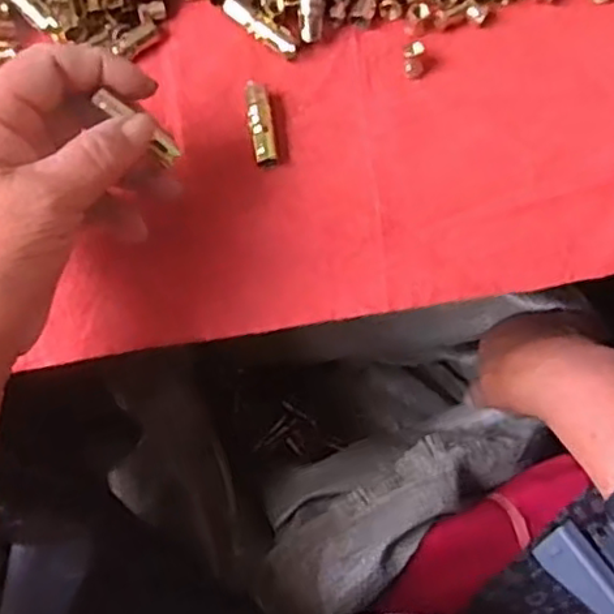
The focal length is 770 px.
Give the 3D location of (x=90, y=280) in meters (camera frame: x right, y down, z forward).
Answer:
(-0.099, -0.012, 0.354)

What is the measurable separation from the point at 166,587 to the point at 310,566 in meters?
0.094

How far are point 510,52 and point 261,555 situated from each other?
0.339 m

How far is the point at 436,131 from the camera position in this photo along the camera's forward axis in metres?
0.369

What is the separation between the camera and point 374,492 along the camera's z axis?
19.93 inches

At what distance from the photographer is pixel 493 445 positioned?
0.527 m

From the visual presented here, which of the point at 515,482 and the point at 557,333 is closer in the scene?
the point at 557,333

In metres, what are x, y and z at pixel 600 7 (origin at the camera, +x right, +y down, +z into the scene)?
(0.144, -0.148, 0.388)

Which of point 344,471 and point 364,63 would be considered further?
point 344,471

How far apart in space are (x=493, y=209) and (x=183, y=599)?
0.296 meters

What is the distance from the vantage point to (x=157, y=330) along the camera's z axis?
35.5cm

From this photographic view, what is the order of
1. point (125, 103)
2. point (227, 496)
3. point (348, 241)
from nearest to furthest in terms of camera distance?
point (125, 103), point (348, 241), point (227, 496)

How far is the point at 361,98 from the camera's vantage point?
1.222 ft

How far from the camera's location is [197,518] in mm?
502

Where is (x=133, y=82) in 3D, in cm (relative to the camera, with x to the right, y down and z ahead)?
(-6.8, -8.8, 30.7)

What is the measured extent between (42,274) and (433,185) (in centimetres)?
18.0

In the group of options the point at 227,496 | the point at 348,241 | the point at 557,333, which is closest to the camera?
the point at 348,241

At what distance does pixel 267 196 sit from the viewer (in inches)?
14.17

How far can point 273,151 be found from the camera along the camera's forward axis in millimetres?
359

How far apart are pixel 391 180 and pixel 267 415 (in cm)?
42.4

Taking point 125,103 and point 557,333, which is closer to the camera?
point 125,103

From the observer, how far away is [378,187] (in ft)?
1.177

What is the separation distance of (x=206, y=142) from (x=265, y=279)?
7.1 centimetres
